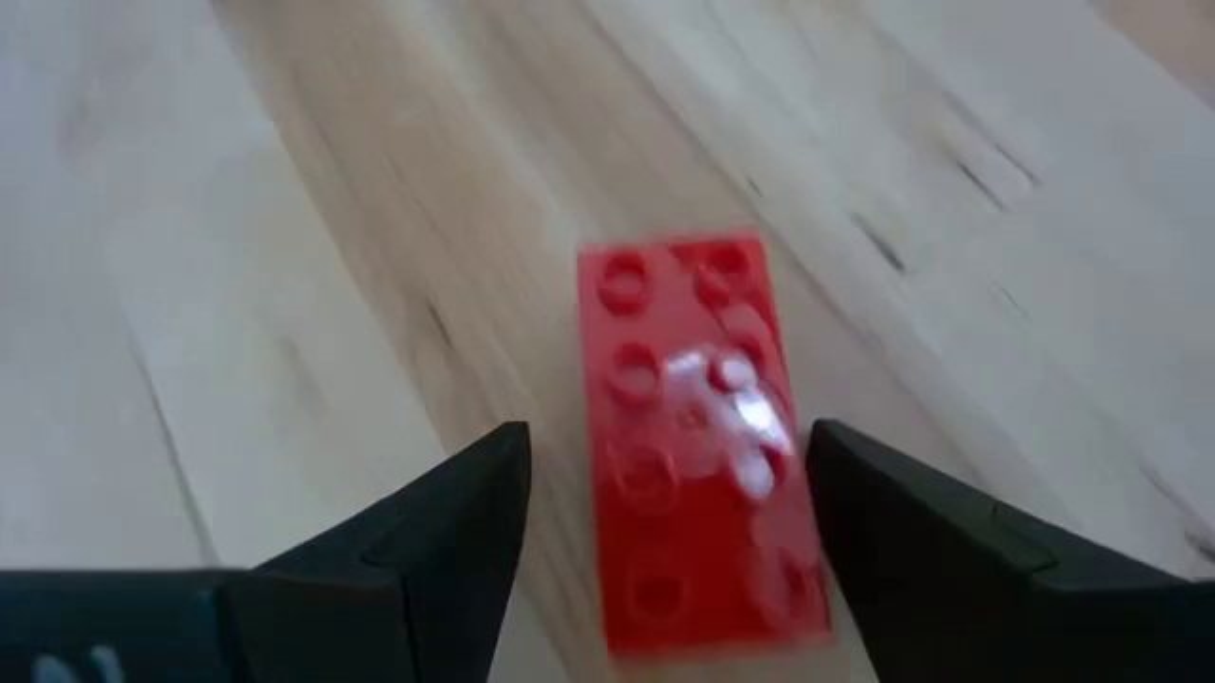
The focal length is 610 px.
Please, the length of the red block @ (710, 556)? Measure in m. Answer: 0.062 m
